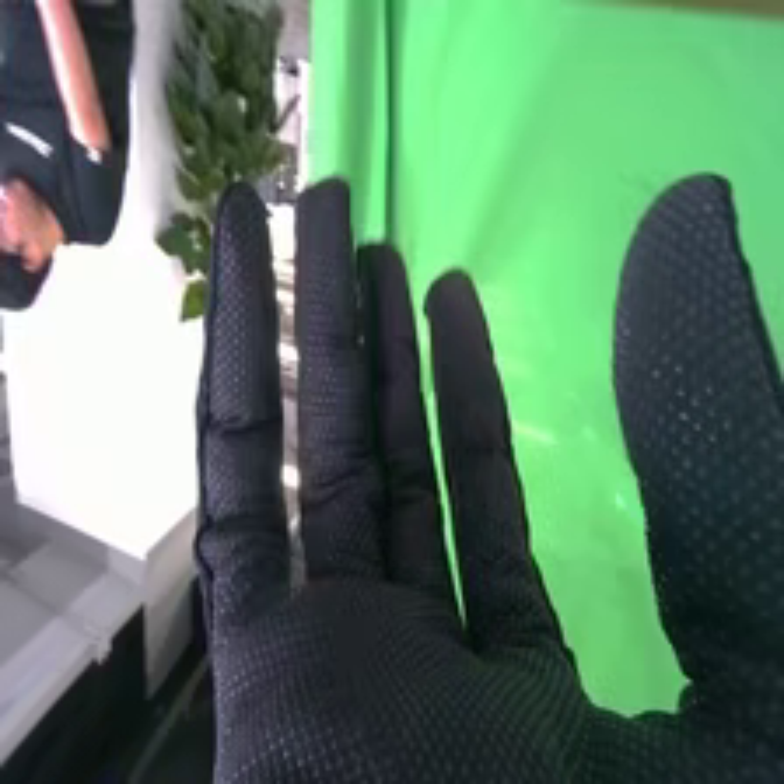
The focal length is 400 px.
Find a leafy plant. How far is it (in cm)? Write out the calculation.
Pixel: (225, 120)
Edges: (180, 157), (281, 161)
Span in the image = √((281 - 180)² + (161 - 157)²) = 101 px
Physical span ≈ 65.1 cm
Depth = focal length × physical span / span in the image = 400 × 65.1 / 101 = 257.8 cm
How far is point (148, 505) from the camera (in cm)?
276.8
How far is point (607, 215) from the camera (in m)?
1.035
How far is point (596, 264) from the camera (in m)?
1.058
